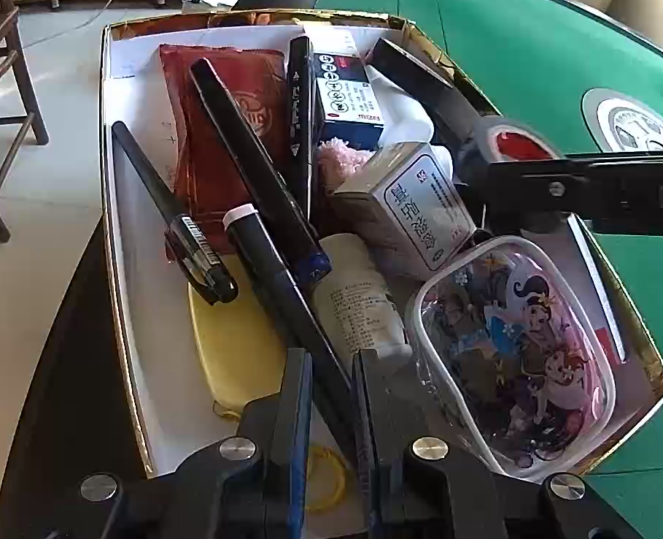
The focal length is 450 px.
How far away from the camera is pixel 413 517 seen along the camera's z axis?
0.067 meters

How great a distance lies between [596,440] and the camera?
161mm

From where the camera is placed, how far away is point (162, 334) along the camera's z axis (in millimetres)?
173

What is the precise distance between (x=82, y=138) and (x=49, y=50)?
2.301 ft

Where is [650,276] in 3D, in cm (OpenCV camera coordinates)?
(23.9, 0.7, 27.5)

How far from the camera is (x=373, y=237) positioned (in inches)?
7.16

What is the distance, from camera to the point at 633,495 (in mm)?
183

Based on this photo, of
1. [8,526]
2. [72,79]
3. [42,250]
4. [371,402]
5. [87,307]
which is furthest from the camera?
[72,79]

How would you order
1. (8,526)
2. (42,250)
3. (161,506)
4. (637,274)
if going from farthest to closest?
(42,250)
(637,274)
(8,526)
(161,506)

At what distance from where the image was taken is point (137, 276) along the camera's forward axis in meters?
0.184

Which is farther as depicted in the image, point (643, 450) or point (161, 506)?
point (643, 450)

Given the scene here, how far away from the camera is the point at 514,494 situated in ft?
0.228

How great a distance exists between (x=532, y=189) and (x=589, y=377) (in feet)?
0.273

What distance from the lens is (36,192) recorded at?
109.0 cm

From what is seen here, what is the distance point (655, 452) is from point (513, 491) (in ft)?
0.703

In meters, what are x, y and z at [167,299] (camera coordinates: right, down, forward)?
(-0.069, 0.013, 0.182)

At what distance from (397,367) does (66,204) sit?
3.997ft

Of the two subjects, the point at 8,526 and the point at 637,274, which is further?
the point at 637,274

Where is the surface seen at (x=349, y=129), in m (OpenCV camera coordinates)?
(0.009, -0.074, 0.230)

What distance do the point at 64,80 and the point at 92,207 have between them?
2.286ft

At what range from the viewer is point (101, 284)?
194mm

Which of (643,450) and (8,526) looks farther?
(643,450)
